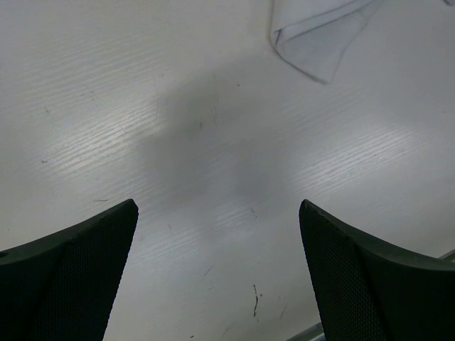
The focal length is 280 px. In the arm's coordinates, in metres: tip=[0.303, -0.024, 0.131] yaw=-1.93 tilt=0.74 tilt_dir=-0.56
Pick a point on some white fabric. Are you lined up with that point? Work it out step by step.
White fabric: pixel (313, 31)
Where the gripper would land if lowered straight down: (198, 171)
Error right in the picture ≈ 0.109 m
Error up in the picture ≈ 0.131 m
Picture right, in the arm's axes = (cos(yaw), sin(yaw)) = (cos(-1.93), sin(-1.93)) = (-0.352, -0.936)
Picture up, in the arm's axes = (-sin(yaw), cos(yaw)) = (0.936, -0.352)
Move = error right * picture right + error up * picture up = 0.109 * (-0.352, -0.936) + 0.131 * (0.936, -0.352) = (0.084, -0.148) m
Goal = tip + move = (0.303, -0.024) + (0.084, -0.148) = (0.387, -0.172) m
Length of the move = sqrt(0.084^2 + (-0.148)^2) = 0.170 m
Lined up (within 0.02 m)? 0.170 >= 0.02, so no
